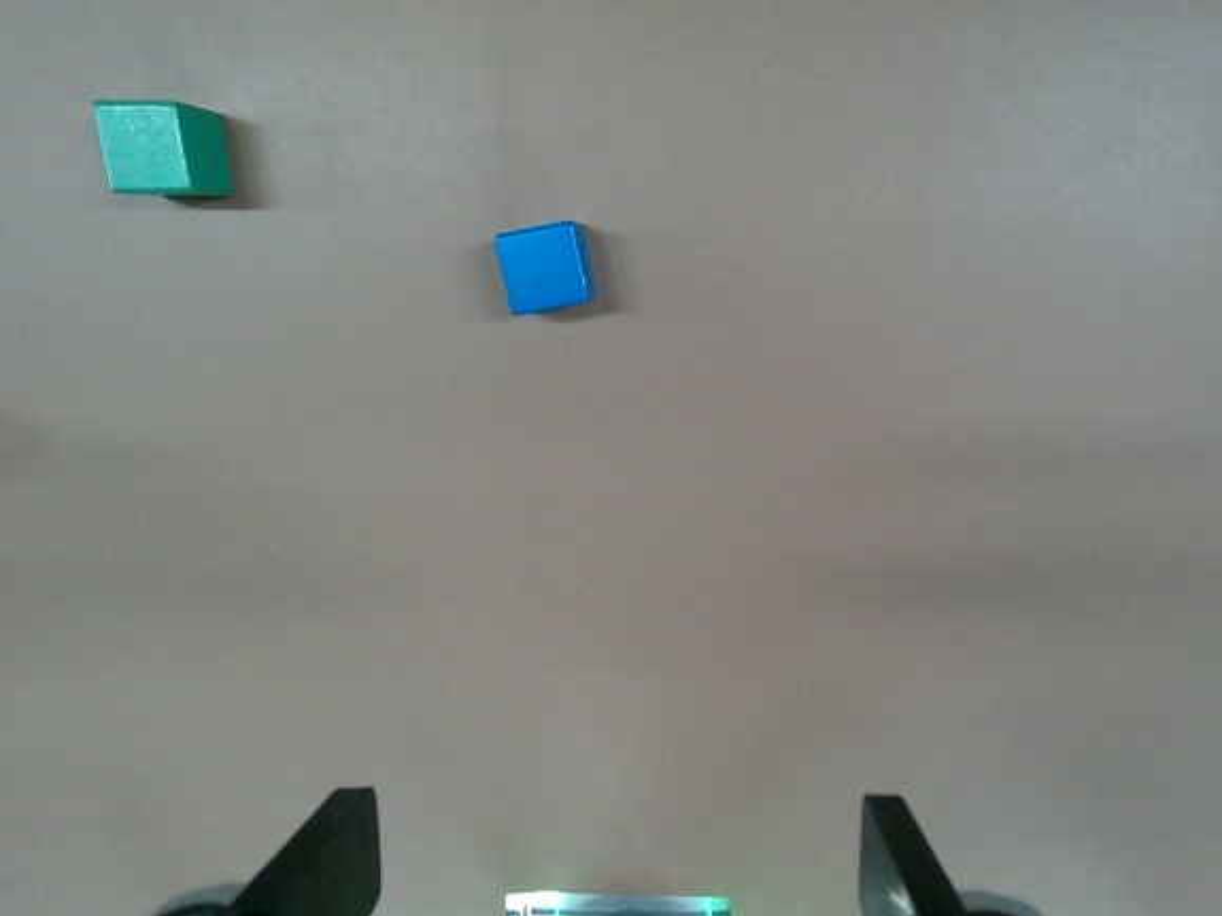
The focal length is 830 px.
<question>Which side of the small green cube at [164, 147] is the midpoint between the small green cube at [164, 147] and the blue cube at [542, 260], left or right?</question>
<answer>Right</answer>
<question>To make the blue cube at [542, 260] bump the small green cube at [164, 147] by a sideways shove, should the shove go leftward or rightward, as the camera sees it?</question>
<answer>Leftward</answer>
